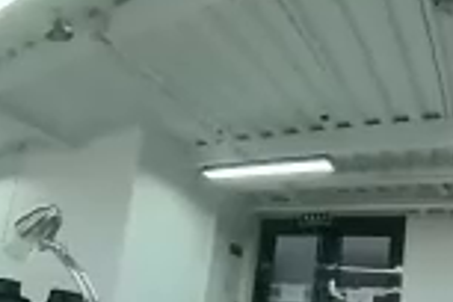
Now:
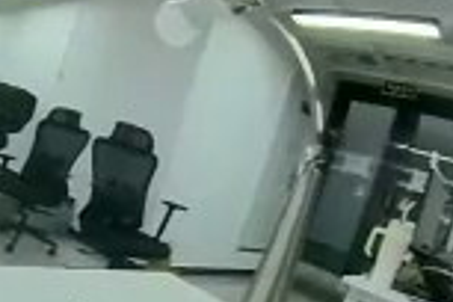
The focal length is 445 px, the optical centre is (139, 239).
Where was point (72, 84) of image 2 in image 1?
[12, 253]
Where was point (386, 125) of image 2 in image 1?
[312, 252]
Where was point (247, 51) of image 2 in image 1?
[171, 205]
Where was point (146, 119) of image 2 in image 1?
[81, 282]
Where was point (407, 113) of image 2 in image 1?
[329, 238]
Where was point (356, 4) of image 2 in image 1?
[257, 153]
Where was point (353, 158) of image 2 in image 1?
[288, 288]
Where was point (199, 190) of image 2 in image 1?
out of view
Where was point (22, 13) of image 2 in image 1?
out of view
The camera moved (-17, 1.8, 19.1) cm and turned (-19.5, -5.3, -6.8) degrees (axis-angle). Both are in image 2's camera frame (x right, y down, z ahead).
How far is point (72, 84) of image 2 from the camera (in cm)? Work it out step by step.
Same point in image 1: (12, 253)
Lens distortion: too large to triangulate
Estimated depth ≈ 445.2 cm
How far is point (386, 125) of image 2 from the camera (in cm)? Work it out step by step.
Same point in image 1: (312, 252)
Lens distortion: too large to triangulate
Estimated depth ≈ 458.4 cm
